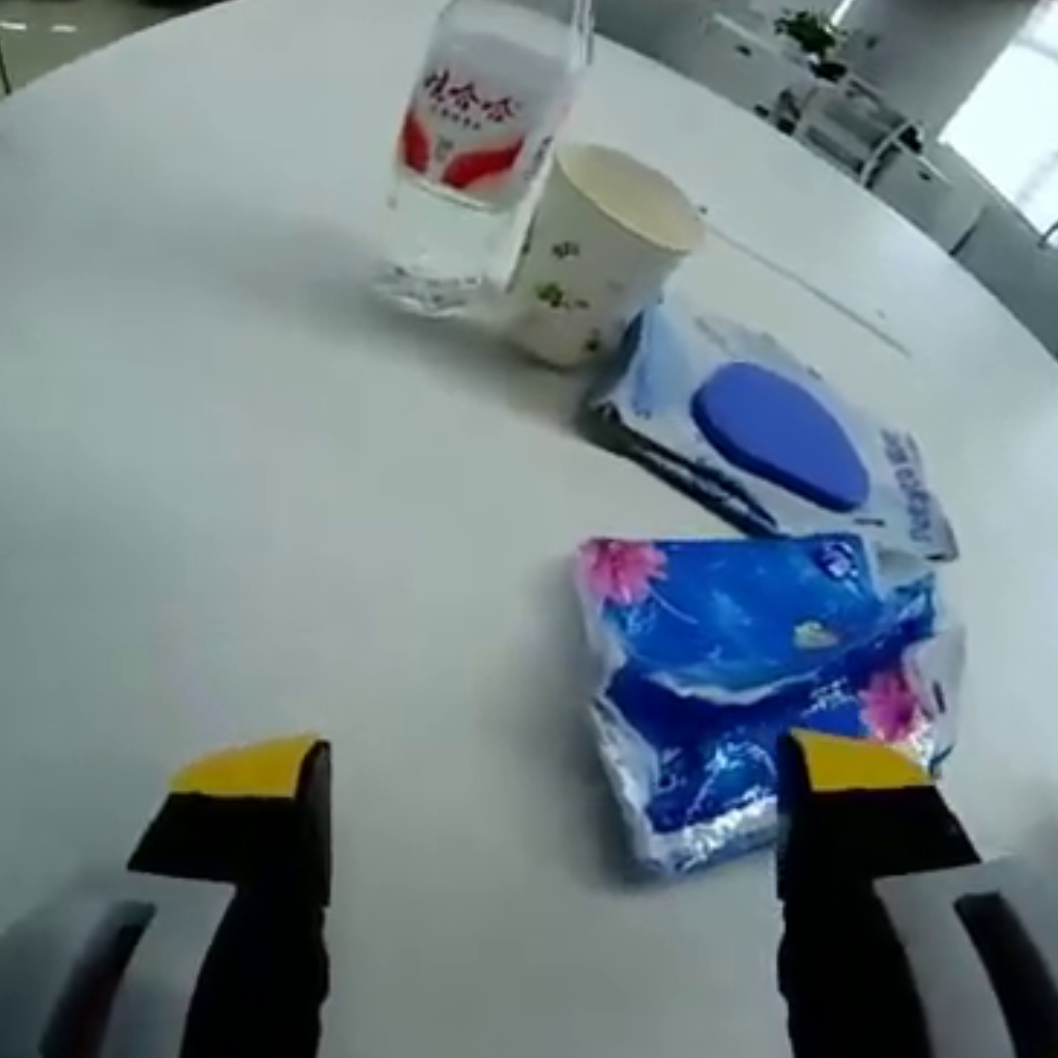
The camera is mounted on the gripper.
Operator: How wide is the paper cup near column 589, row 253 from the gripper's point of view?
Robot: 0.055 m
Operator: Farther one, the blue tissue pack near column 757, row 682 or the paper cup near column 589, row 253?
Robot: the paper cup
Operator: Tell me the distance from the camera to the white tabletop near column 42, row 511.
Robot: 0.139 m
